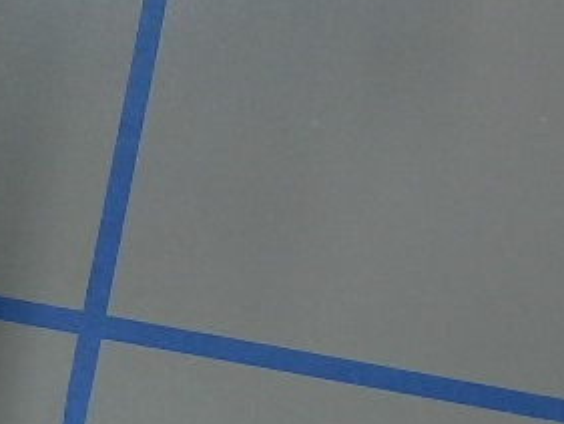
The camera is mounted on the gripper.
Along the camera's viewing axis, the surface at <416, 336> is 41.1cm out.
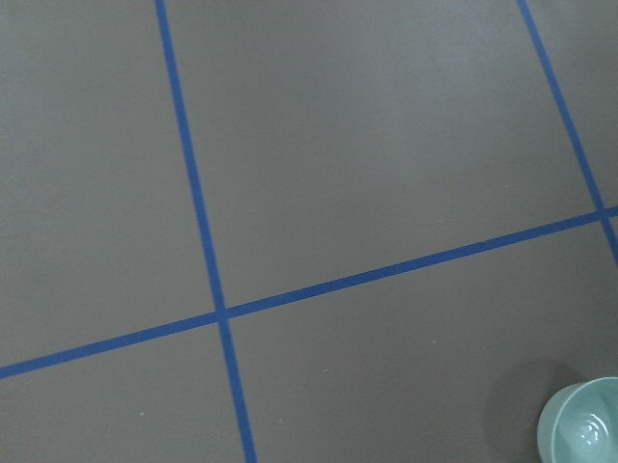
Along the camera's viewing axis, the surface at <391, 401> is 42.7cm out.
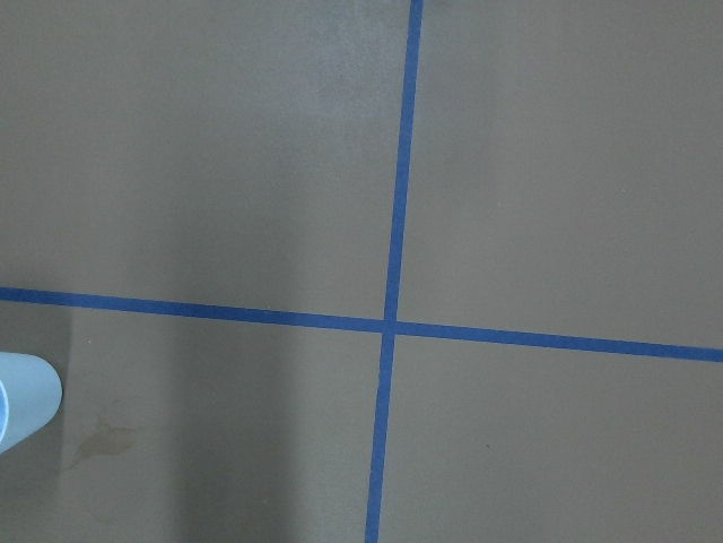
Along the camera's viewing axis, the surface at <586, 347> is 41.0cm out.
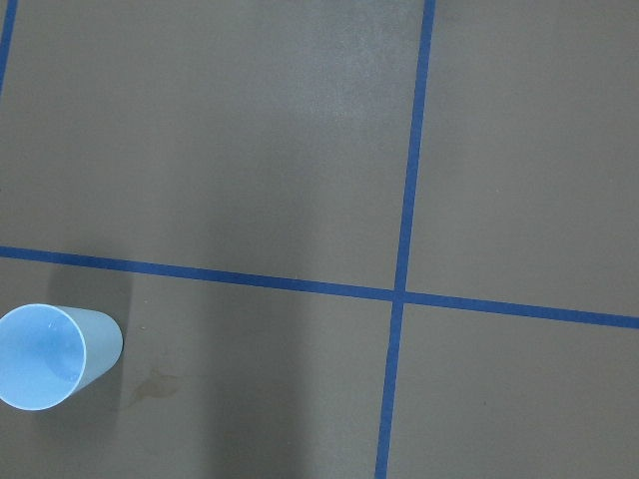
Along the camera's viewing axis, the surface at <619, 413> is 39.9cm out.
